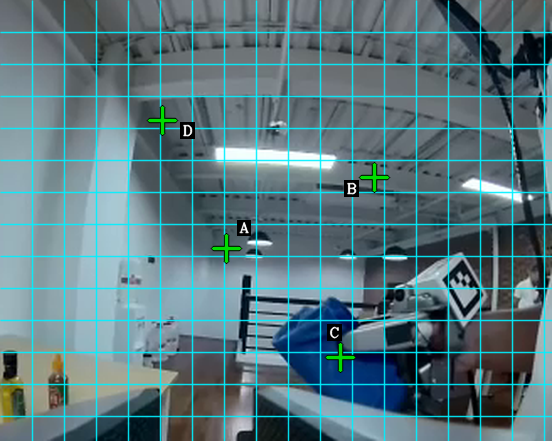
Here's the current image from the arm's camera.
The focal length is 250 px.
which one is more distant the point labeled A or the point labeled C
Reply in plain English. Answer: Between the point labeled A and the point labeled C, the more distant from the lens is the point labeled A.
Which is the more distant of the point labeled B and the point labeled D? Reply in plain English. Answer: Of the point labeled B and the point labeled D, the camera is farther from the point labeled B.
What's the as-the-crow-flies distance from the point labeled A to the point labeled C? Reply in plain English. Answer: The straight-line distance between the point labeled A and the point labeled C is 479 centimeters.
